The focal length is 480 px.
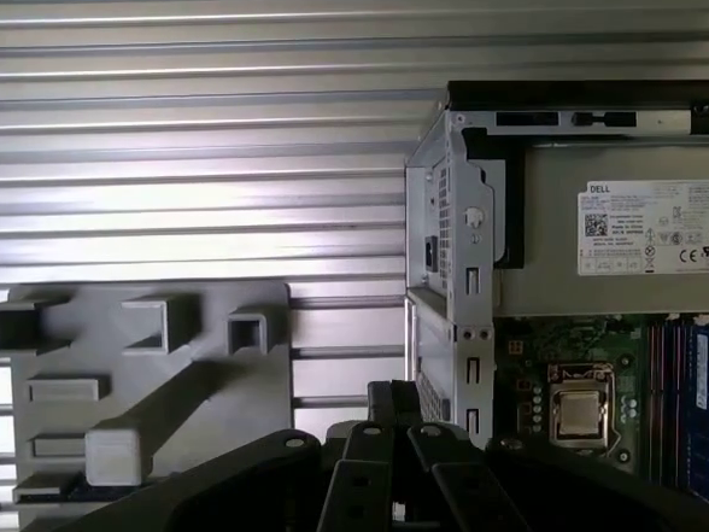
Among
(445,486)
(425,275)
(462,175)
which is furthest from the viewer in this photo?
(425,275)

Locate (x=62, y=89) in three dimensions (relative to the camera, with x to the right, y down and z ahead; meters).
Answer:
(-0.226, -0.136, 0.364)

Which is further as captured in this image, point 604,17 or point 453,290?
point 604,17

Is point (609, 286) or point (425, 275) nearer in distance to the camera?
point (609, 286)

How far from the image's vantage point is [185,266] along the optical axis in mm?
371

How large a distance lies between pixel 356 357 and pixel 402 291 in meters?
0.063

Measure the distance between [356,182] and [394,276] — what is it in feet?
0.257

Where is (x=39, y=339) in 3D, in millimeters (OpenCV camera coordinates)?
(-241, 56, 360)

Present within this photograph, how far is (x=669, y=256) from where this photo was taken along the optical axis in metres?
0.215

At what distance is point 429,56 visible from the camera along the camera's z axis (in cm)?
36.2

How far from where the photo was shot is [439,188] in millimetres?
300

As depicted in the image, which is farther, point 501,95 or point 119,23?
point 119,23

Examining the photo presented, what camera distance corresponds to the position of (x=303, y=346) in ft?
1.227

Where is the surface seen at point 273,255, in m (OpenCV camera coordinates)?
(-0.063, -0.008, 0.370)

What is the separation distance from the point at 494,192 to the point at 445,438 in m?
0.116

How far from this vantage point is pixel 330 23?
0.361 metres

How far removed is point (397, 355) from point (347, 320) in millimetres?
48

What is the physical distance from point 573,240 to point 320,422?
247 millimetres

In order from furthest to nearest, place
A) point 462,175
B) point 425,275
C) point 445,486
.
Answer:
1. point 425,275
2. point 462,175
3. point 445,486

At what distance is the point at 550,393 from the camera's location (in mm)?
358

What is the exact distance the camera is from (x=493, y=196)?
0.199m

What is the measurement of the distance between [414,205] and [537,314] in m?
0.161

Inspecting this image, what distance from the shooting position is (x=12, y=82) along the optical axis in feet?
1.196
